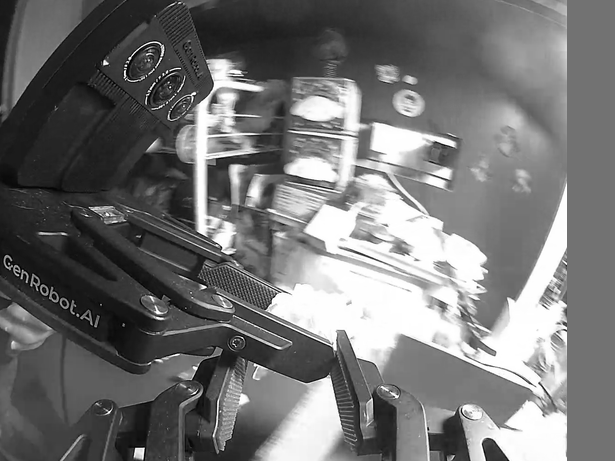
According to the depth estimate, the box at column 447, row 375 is 17.2 centimetres from the camera.
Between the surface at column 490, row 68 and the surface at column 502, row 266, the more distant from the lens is the surface at column 502, row 266.
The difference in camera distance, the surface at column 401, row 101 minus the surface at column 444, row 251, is 7.3 centimetres.
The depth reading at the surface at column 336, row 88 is 38.8 centimetres.
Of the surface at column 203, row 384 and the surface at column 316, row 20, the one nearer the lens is the surface at column 203, row 384.
